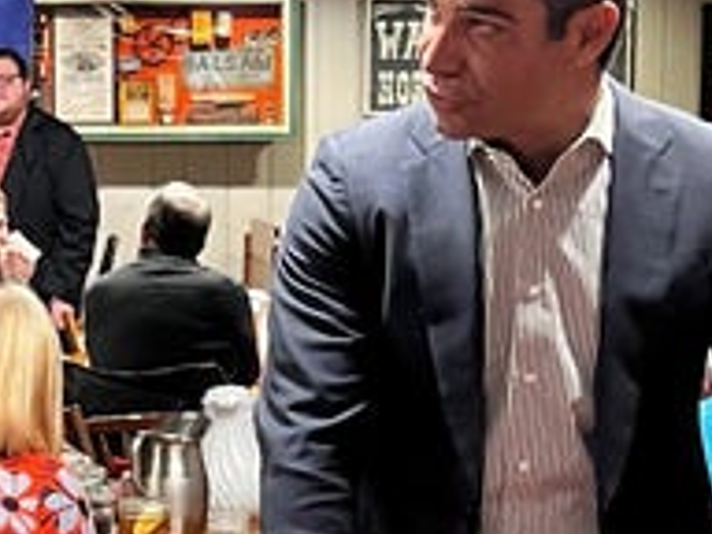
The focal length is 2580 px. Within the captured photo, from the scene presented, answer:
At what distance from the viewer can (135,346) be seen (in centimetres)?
636

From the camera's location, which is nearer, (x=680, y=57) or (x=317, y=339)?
(x=317, y=339)

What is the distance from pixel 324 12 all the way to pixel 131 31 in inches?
32.3

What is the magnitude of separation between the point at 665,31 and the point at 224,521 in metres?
7.10

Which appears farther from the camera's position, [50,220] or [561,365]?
[50,220]

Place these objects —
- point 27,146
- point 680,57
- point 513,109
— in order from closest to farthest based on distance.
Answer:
point 513,109 → point 27,146 → point 680,57

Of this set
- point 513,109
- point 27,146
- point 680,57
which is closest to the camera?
point 513,109

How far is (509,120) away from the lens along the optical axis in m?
2.33

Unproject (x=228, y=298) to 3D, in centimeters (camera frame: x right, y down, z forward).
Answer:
(-32, 8, 647)

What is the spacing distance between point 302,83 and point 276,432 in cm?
881

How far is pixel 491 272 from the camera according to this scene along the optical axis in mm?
2395

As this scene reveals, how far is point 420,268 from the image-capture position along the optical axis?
2.37 meters

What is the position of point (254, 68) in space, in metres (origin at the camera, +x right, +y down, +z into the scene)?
(-0.43, -0.84, 11.08)

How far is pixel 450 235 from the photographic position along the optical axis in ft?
7.79

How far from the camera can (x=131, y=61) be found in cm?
1105

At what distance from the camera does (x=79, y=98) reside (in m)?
11.1

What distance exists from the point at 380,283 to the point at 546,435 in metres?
0.21

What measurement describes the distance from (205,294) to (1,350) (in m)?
2.72

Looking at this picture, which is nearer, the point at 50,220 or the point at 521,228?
the point at 521,228

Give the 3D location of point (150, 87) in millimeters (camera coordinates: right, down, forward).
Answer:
(-865, -758, 11051)

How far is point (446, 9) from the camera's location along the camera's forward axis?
7.63ft

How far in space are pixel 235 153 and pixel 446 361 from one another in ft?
29.0

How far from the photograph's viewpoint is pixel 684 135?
2.39 meters
